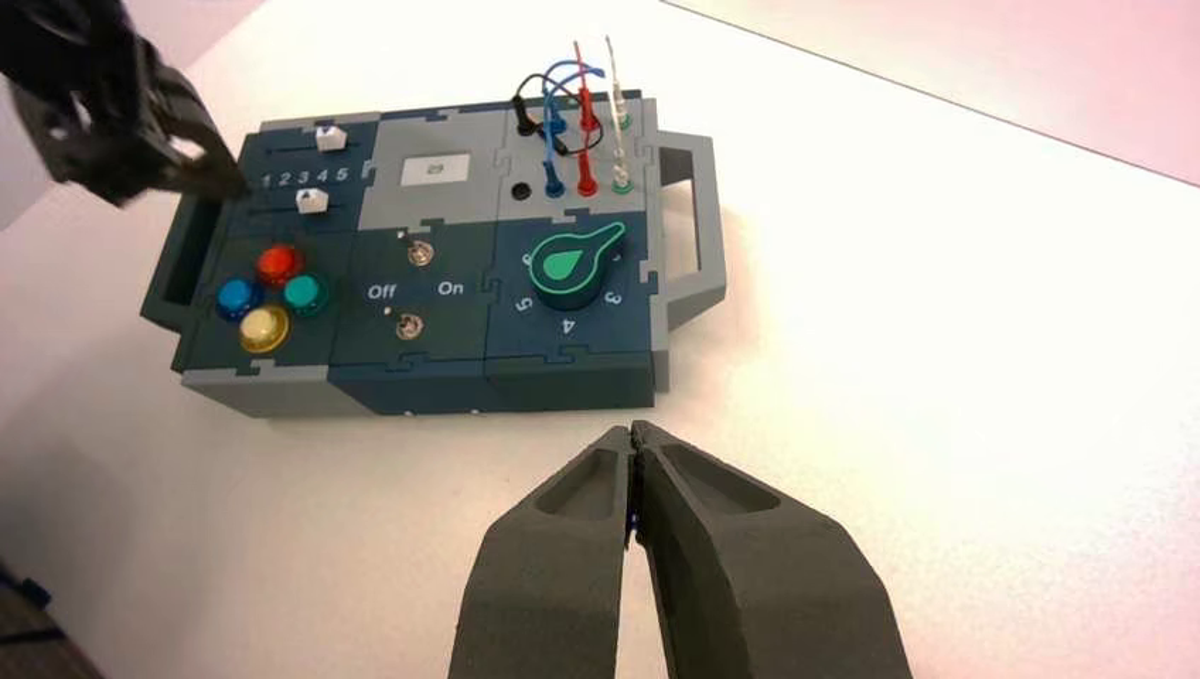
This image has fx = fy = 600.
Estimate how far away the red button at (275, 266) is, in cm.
38.7
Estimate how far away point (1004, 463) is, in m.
0.383
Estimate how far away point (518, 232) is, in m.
0.395
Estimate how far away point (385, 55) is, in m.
0.609
